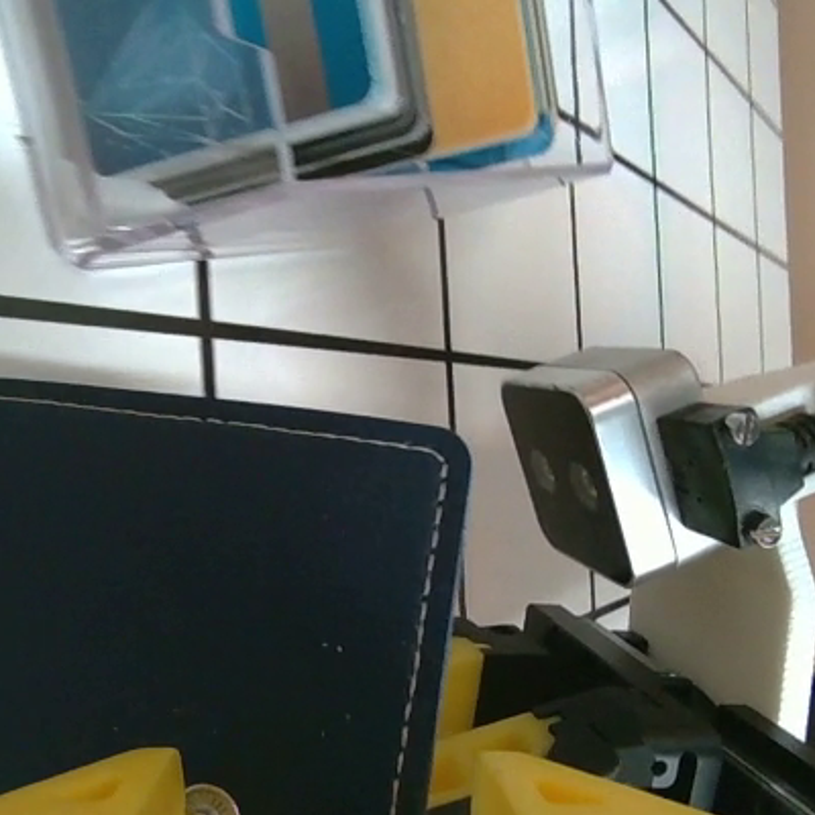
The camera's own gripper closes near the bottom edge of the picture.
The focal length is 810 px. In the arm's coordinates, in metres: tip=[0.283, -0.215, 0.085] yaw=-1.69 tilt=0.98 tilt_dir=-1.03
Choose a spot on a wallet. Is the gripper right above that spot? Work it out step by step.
Wallet: at (180, 653)
Spot straight below the gripper: (311, 782)
Offset right in the picture: about -0.005 m
Offset up in the picture: about 0.015 m
Picture right, in the arm's axes = (cos(yaw), sin(yaw)) = (cos(-1.69), sin(-1.69)) = (-0.119, -0.993)
Picture up, in the arm's axes = (-sin(yaw), cos(yaw)) = (0.993, -0.119)
Move = offset right * picture right + offset up * picture up = -0.005 * (-0.119, -0.993) + 0.015 * (0.993, -0.119) = (0.015, 0.003) m
Goal = tip + move = (0.283, -0.215) + (0.015, 0.003) = (0.298, -0.212) m
Distance to move = sqrt(0.015^2 + 0.003^2) = 0.015 m
Lined up (within 0.02 m)? 0.015 < 0.02, so yes
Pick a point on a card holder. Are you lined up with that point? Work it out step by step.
Card holder: at (139, 229)
Spot straight below the gripper: (311, 782)
Offset right in the picture: about 0.023 m (measured parallel to the ground, though from here the point appears left of the landing spot)
Offset up in the picture: about 0.093 m
Picture right, in the arm's axes = (cos(yaw), sin(yaw)) = (cos(-1.69), sin(-1.69)) = (-0.119, -0.993)
Picture up, in the arm's axes = (-sin(yaw), cos(yaw)) = (0.993, -0.119)
Move = offset right * picture right + offset up * picture up = 0.023 * (-0.119, -0.993) + 0.093 * (0.993, -0.119) = (0.090, -0.034) m
Goal = tip + move = (0.283, -0.215) + (0.090, -0.034) = (0.373, -0.249) m
Distance to move = sqrt(0.090^2 + (-0.034)^2) = 0.096 m
Lined up (within 0.02 m)? 0.096 >= 0.02, so no
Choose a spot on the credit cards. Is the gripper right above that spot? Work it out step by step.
Credit cards: at (485, 72)
Spot straight below the gripper: (311, 782)
Offset right in the picture: about 0.060 m
Offset up in the picture: about 0.120 m
Picture right, in the arm's axes = (cos(yaw), sin(yaw)) = (cos(-1.69), sin(-1.69)) = (-0.119, -0.993)
Picture up, in the arm's axes = (-sin(yaw), cos(yaw)) = (0.993, -0.119)
Move = offset right * picture right + offset up * picture up = 0.060 * (-0.119, -0.993) + 0.120 * (0.993, -0.119) = (0.112, -0.074) m
Goal = tip + move = (0.283, -0.215) + (0.112, -0.074) = (0.395, -0.289) m
Distance to move = sqrt(0.112^2 + (-0.074)^2) = 0.134 m
Lined up (within 0.02 m)? 0.134 >= 0.02, so no
